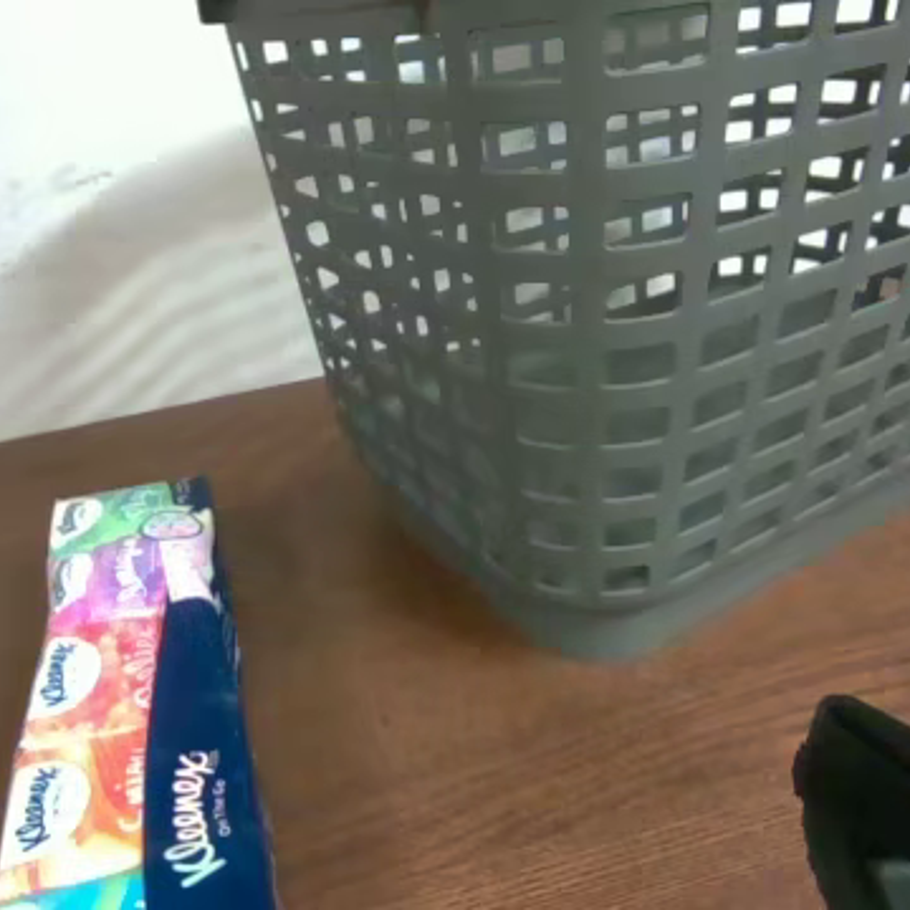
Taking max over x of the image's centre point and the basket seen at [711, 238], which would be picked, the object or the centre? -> the object
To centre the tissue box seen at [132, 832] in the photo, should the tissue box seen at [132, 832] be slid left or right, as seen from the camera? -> right
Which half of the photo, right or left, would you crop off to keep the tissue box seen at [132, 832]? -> right
